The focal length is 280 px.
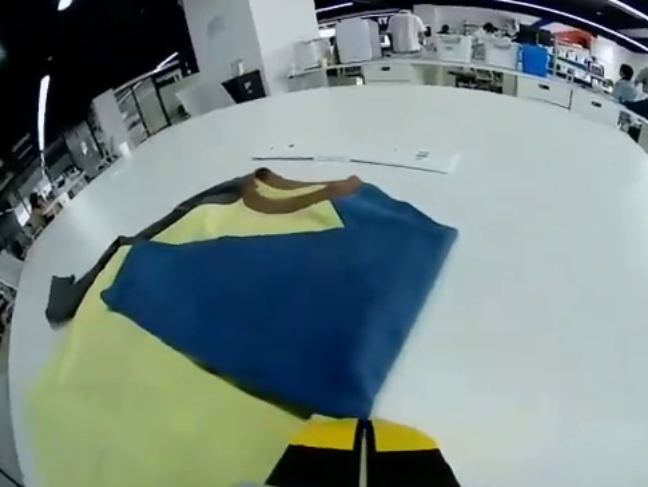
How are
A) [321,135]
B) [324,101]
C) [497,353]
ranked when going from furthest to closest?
[324,101] > [321,135] > [497,353]

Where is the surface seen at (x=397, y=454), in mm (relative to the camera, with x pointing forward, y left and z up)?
(67, -21, -64)

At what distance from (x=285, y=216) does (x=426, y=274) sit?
0.142 m

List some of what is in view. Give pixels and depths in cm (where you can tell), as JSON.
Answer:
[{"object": "blue sleeve", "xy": [279, 299], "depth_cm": 17.9}, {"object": "white pillar", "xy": [253, 4]}, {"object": "table", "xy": [587, 292], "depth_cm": 13.2}]

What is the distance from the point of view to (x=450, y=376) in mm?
122

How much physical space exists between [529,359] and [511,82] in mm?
4535

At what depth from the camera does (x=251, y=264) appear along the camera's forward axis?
214 millimetres

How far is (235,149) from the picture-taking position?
520 millimetres

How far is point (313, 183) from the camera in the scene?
0.992 ft

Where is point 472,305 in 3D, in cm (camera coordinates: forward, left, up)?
(15.2, -9.0, -3.6)

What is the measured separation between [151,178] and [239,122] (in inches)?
12.08

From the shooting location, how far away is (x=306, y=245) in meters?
0.217

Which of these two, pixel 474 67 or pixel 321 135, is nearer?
pixel 321 135

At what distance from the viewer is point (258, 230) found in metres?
0.251

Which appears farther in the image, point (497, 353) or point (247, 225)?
point (247, 225)

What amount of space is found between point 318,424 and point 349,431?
0.042ft

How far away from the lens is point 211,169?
461mm

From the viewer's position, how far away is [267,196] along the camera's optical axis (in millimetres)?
296
